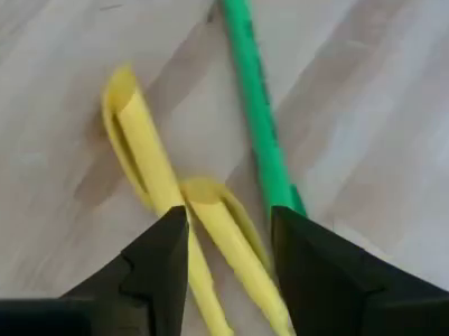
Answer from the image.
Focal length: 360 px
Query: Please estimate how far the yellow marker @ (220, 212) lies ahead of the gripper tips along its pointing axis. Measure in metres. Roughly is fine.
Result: 0.03
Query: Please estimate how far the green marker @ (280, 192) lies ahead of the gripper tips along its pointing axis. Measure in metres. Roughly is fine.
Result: 0.04
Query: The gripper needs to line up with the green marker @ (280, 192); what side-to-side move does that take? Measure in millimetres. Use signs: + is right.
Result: +27
